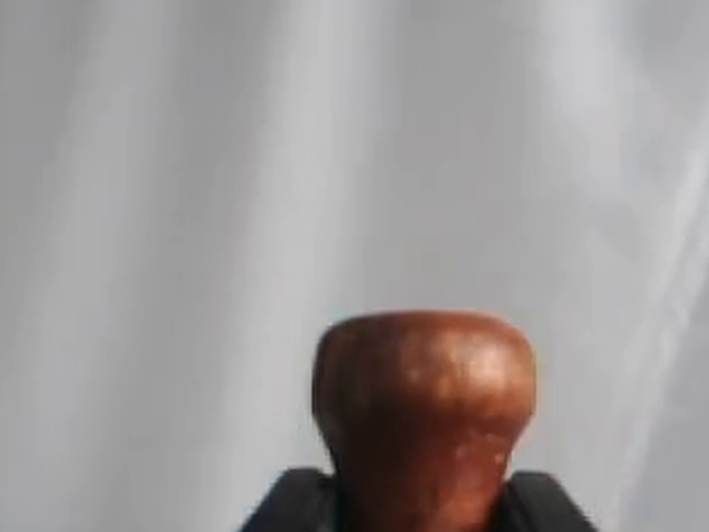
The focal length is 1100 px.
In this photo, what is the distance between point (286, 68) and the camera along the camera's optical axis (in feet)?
2.038

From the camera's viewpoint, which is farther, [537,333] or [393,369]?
[537,333]

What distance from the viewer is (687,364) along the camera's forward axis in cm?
54.4

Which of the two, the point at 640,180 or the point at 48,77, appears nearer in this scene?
the point at 640,180

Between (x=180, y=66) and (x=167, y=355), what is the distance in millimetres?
173

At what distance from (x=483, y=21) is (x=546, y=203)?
0.098 meters

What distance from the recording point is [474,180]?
584 millimetres

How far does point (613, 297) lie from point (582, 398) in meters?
0.056

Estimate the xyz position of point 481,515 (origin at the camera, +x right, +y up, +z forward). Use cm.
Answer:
(1.2, -2.4, 10.5)

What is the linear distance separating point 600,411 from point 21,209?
0.389 m

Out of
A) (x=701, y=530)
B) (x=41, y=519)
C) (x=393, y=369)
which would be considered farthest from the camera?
(x=41, y=519)

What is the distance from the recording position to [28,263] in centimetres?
72.1

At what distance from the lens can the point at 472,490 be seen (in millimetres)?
107

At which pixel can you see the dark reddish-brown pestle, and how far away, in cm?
[422, 423], 10.6 cm

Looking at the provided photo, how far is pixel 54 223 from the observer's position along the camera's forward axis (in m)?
0.708

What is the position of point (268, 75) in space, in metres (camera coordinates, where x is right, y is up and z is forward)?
(-0.048, 0.107, 0.627)

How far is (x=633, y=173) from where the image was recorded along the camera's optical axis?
55.0 centimetres

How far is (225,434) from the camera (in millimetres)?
665
